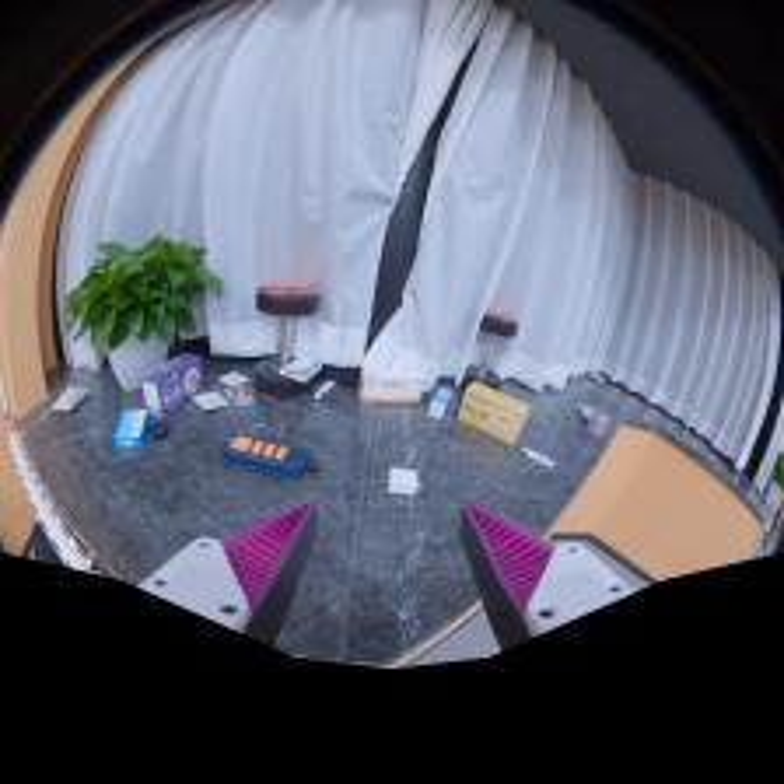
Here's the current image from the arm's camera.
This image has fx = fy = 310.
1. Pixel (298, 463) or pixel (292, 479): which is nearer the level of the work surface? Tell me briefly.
The one that's lower is pixel (292, 479).
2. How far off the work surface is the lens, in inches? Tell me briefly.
The lens's height over the work surface is 15.5 inches.
